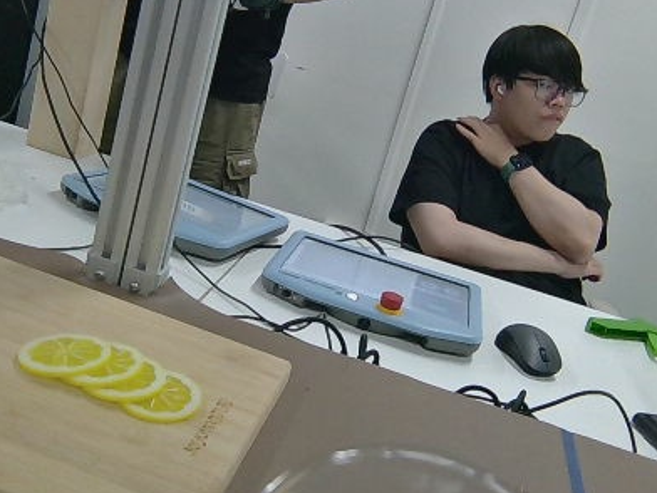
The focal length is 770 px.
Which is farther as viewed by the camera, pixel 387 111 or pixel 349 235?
pixel 387 111

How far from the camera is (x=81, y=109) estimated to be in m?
1.305

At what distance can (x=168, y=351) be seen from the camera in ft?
1.872

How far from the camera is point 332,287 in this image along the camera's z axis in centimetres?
101.8

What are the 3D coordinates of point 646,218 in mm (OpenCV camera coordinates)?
(1014, -89, 2489)

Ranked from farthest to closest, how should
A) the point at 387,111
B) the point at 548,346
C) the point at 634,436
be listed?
the point at 387,111
the point at 548,346
the point at 634,436

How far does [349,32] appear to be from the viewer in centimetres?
245.9

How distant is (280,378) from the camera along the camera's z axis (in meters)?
0.582

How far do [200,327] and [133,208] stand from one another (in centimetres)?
11.4

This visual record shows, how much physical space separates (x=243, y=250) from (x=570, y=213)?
0.747 metres

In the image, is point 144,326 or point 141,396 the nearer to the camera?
point 141,396

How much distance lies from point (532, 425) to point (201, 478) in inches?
12.56

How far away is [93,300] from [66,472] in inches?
8.16

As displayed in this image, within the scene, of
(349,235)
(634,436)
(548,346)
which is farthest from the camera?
(349,235)

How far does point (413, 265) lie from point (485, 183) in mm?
551

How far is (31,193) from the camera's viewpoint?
1.128 meters

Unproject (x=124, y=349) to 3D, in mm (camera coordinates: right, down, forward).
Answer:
(-141, 71, 538)

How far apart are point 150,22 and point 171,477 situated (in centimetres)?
35.0

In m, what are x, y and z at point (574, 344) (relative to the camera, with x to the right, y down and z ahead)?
(0.357, 0.142, 1.142)

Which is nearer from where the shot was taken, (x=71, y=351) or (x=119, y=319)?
(x=71, y=351)

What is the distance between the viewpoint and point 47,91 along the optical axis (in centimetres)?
129.3

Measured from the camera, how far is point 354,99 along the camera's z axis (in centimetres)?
251.6

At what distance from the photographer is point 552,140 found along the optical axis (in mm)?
1689
